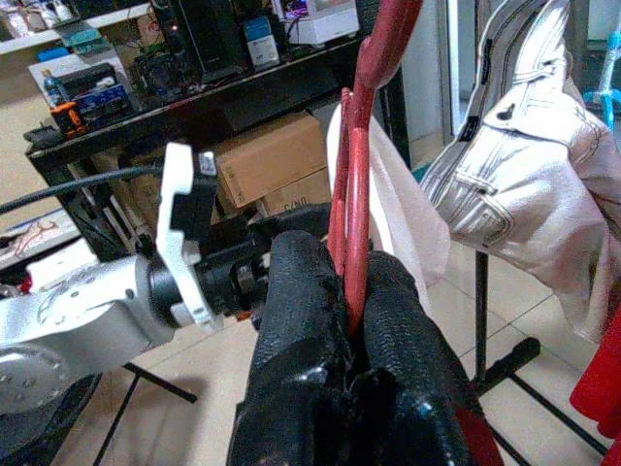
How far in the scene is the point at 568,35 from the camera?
0.45m

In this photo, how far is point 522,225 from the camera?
0.47 meters

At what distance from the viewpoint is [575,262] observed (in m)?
0.48

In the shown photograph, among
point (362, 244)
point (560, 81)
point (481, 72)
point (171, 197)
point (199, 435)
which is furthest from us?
point (199, 435)

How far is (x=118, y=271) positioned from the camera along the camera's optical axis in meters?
0.24

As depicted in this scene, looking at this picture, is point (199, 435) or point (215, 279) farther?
point (199, 435)

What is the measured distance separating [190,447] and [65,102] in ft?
4.10

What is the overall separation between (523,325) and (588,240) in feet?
2.39

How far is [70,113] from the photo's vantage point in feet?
4.22

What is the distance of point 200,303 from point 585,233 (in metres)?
0.43

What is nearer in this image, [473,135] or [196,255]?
[196,255]

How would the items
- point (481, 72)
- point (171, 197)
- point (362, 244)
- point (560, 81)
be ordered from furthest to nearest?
1. point (481, 72)
2. point (560, 81)
3. point (171, 197)
4. point (362, 244)

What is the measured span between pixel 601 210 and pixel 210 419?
3.479 ft

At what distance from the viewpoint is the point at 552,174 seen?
41.2cm

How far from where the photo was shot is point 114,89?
1408mm

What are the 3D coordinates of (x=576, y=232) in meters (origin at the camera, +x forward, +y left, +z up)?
(0.436, -0.306, -0.004)

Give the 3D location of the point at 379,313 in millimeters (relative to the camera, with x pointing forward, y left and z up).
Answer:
(65, -12, -14)

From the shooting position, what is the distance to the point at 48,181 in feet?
4.01

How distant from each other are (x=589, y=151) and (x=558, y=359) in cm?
76.3

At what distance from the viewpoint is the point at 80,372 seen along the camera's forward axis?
0.24 metres

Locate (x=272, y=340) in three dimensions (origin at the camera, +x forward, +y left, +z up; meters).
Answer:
(0.060, 0.005, -0.017)
